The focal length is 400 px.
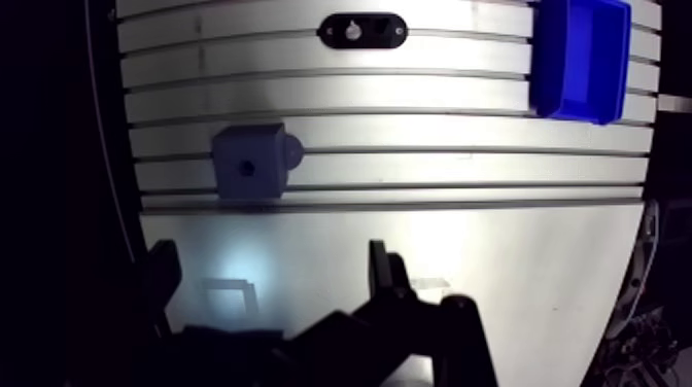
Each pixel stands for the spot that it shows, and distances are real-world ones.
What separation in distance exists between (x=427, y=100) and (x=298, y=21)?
0.616ft

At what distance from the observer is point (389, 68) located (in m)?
0.466

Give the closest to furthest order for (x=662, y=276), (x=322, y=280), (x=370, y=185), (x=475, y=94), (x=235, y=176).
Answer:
1. (x=235, y=176)
2. (x=475, y=94)
3. (x=370, y=185)
4. (x=322, y=280)
5. (x=662, y=276)

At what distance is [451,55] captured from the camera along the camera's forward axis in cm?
45.2

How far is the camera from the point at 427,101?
0.475m

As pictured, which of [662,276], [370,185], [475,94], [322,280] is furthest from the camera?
[662,276]

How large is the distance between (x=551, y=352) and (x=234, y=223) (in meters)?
0.598

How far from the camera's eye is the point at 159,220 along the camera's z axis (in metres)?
0.525

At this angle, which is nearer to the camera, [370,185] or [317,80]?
[317,80]

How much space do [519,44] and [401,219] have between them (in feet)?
0.932

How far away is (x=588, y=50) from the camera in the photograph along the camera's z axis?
17.34 inches

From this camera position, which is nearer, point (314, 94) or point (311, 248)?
point (314, 94)

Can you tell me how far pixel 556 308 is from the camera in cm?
58.1

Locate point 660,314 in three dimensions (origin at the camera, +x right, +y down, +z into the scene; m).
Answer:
(1.942, 0.672, 1.755)

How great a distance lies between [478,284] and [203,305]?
0.424 metres

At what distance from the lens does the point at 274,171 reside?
43.7cm

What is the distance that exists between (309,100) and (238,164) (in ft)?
0.395

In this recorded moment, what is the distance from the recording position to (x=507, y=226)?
1.728 feet

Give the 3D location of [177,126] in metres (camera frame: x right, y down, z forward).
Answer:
(-0.219, -0.104, 0.486)

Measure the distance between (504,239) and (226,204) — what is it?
1.299ft

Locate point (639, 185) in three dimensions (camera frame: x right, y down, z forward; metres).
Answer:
(0.492, -0.031, 0.515)

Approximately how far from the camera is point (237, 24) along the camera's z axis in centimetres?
43.9

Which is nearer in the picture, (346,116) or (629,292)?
(346,116)
